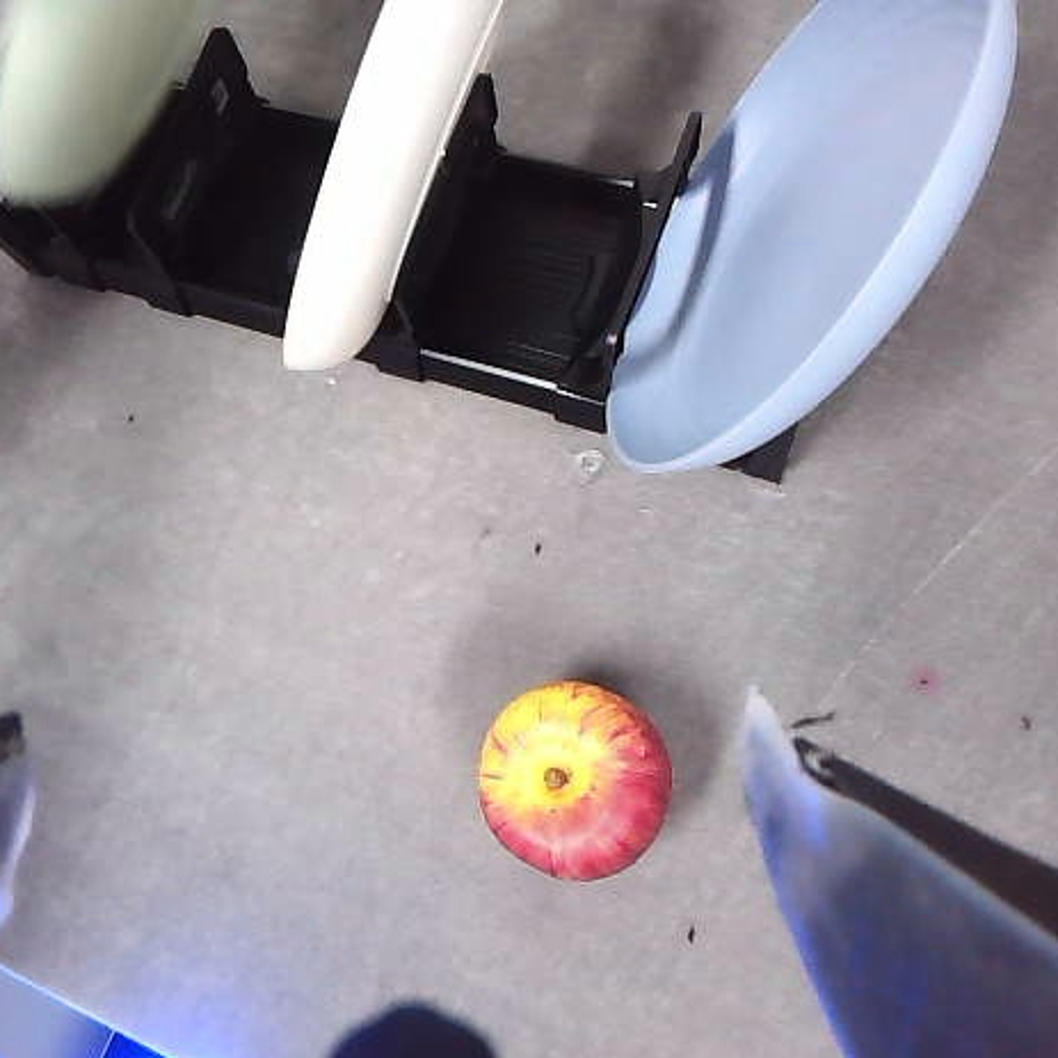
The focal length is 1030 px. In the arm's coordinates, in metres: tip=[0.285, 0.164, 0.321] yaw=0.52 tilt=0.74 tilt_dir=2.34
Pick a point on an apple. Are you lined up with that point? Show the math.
Apple: at (574, 778)
Going straight down, the gripper lands at: (556, 856)
Error right in the picture ≈ 0.011 m
Error up in the picture ≈ 0.024 m
Picture right, in the arm's axes = (cos(yaw), sin(yaw)) = (cos(0.52), sin(0.52)) = (0.868, 0.497)
Picture up, in the arm's axes = (-sin(yaw), cos(yaw)) = (-0.497, 0.868)
Move = error right × picture right + error up × picture up = 0.011 × (0.868, 0.497) + 0.024 × (-0.497, 0.868) = (-0.002, 0.026) m
Target = tip + move = (0.285, 0.164) + (-0.002, 0.026) = (0.283, 0.190) m
Distance to move = √((-0.002)² + 0.026²) = 0.026 m
Lined up (within 0.02 m)? 0.026 ≥ 0.02, so no
